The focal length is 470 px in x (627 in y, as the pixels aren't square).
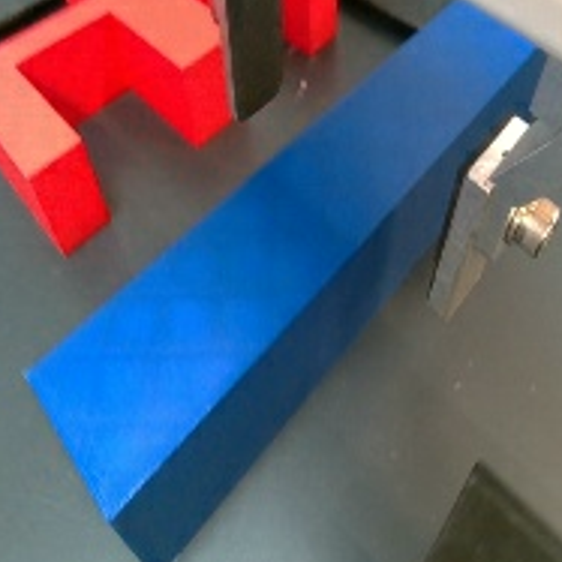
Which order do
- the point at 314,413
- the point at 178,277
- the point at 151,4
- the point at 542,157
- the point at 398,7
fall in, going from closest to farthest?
1. the point at 542,157
2. the point at 178,277
3. the point at 314,413
4. the point at 151,4
5. the point at 398,7

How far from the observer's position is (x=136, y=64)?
0.213 metres

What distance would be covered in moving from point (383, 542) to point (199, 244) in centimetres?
7.8

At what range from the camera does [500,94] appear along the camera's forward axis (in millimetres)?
160

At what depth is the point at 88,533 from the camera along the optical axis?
0.435 ft

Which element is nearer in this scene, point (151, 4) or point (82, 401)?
point (82, 401)

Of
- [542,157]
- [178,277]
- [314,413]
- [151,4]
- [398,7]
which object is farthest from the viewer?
[398,7]

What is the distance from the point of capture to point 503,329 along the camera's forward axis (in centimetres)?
15.5

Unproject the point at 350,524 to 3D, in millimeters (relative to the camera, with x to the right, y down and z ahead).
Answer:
(19, 50, 129)

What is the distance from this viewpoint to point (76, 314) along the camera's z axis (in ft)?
0.553

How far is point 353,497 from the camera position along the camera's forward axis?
13.2cm

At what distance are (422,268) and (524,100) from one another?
7.1cm

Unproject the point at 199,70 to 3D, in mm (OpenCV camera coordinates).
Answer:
(-32, -63, 190)

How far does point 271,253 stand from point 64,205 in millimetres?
88

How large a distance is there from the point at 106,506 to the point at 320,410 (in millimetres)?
67

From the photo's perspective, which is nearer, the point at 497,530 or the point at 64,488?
the point at 497,530

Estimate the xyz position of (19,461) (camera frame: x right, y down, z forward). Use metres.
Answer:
(-0.077, 0.040, 0.144)

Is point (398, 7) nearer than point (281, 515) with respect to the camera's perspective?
No

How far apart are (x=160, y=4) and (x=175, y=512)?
164 millimetres

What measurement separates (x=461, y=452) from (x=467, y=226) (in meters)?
0.054

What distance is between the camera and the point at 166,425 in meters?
0.106

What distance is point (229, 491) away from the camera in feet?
0.443

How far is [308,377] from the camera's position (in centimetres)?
14.1
